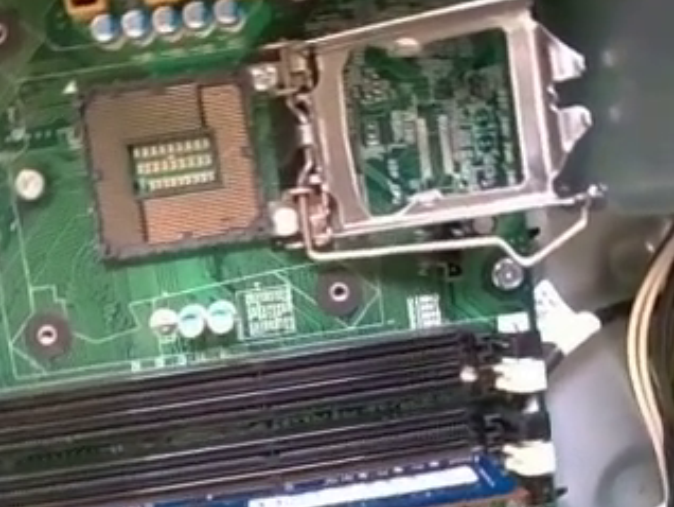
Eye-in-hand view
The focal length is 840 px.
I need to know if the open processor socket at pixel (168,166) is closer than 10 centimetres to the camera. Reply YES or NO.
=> NO.
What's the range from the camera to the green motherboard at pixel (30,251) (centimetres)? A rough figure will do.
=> ~21 centimetres.
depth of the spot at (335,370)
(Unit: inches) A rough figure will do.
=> ~8 inches.
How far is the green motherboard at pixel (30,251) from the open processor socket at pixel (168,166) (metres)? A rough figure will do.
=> ~0.04 metres.
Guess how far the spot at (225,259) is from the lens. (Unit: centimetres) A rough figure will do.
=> ~21 centimetres.
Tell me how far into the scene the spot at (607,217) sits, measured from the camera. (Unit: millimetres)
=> ~232 millimetres.
